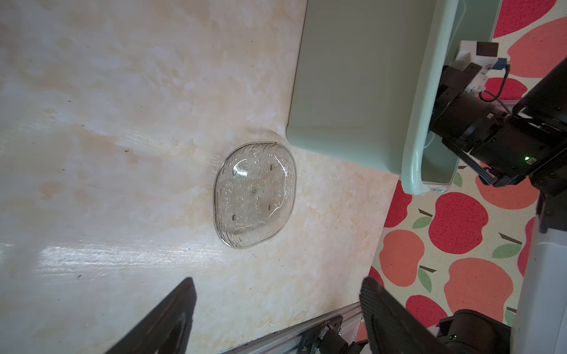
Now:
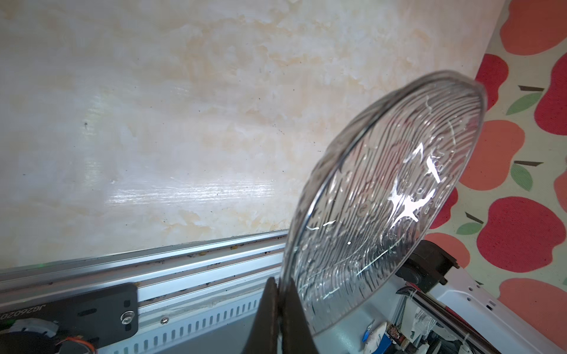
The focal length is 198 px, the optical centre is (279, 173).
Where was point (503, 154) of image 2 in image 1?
[412, 258]
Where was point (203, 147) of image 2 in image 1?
hidden
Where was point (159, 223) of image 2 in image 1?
out of view
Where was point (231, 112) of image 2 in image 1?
[216, 246]
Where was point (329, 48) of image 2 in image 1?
[298, 190]
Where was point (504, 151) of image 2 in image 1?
[413, 256]
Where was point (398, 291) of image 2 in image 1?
out of view
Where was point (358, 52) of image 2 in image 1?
[317, 191]
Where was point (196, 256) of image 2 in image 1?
out of view
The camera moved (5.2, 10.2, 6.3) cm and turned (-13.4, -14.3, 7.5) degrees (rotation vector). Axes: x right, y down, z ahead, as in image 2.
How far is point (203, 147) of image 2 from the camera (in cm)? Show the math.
In image 1: hidden, so can't triangulate
Estimated depth ≈ 23.7 cm
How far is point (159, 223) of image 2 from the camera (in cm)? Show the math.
In image 1: out of view, so can't triangulate
Estimated depth ≈ 23.7 cm
